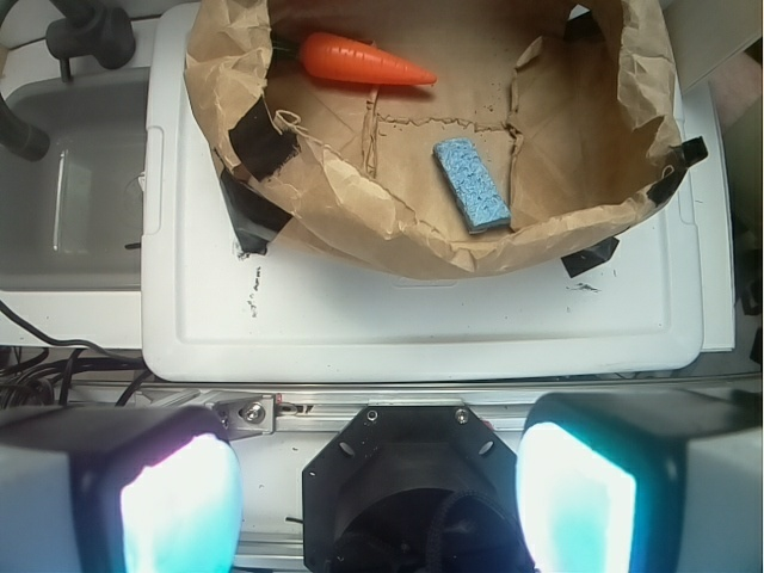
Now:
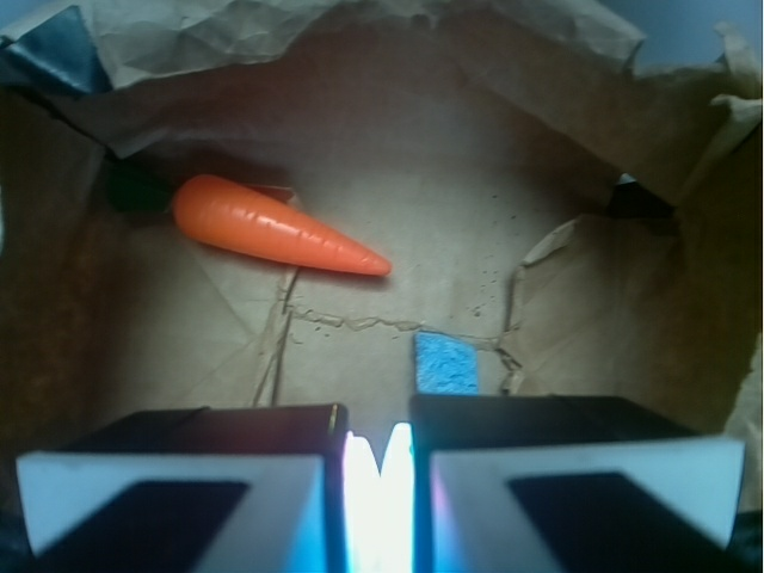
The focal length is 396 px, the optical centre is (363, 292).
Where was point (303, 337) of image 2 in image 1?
[386, 131]
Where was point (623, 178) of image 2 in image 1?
[571, 15]
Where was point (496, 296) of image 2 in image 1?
[501, 97]
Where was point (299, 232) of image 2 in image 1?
[381, 59]
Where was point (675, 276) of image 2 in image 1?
[605, 65]
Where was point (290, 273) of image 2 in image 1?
[374, 92]
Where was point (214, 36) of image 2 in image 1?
out of view
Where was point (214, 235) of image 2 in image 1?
[329, 68]
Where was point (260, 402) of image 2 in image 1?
[365, 172]
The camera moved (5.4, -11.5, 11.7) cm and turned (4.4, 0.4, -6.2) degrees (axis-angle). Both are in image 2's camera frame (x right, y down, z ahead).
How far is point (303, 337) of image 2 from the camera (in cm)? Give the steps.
Same point in image 1: (386, 131)
Lens distortion: small
Corrected for the turn = (386, 131) rotated by (-4.4, -0.4, 6.2) degrees = (398, 169)
Parallax in y = 169 - 337 = -168 px
Pixels from centre = 169 - 292 = -123 px
Depth = (focal length × move down - pixels from centre × move ahead) / parallax = (396 × (-11.5) - (-123) × 11.7) / (-168) = (-4554 - (-1439.1)) / (-168) = -3114.9 / (-168) = 18.5 cm
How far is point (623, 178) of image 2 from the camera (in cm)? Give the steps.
Same point in image 1: (571, 15)
Lens distortion: too large to triangulate
Depth by eye ≈ 17.5 cm
